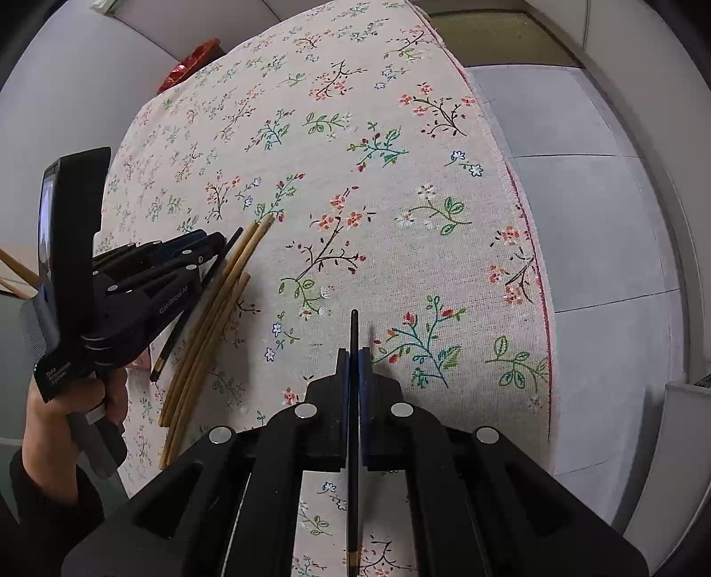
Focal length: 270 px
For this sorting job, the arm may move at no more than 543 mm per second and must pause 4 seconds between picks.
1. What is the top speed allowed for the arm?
543 mm per second
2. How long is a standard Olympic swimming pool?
50 metres
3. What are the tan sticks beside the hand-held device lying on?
The floral cloth
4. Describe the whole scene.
A pale cloth printed with small flowers and leafy sprigs covers a surface, with several thin sticks lying on it. Black gripper jaws reach in from the bottom, and a hand holds another black gripper device at the left. Grey floor tiles show on the right.
5. Can you tell if point column 453, row 264 is closer to the camera than point column 555, row 110? Reply YES or NO.
YES
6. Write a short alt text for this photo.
A wrist-camera view of black gripper jaws and a second hand-held gripper over a floral cloth with chopstick-like sticks on it.
7. Are the camera and the loose sticks @ column 213, row 311 less than 10 centimetres apart? Reply YES or NO.
NO
